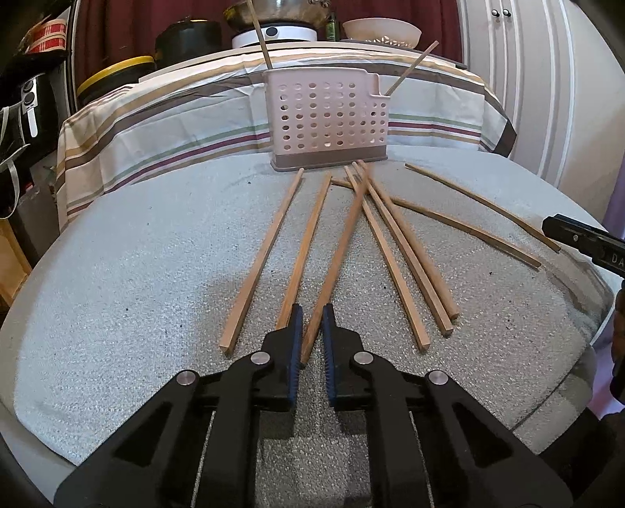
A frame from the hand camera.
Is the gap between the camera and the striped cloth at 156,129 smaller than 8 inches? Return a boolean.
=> false
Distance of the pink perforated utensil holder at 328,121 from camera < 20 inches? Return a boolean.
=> true
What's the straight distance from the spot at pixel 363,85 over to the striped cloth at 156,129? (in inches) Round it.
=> 18 inches
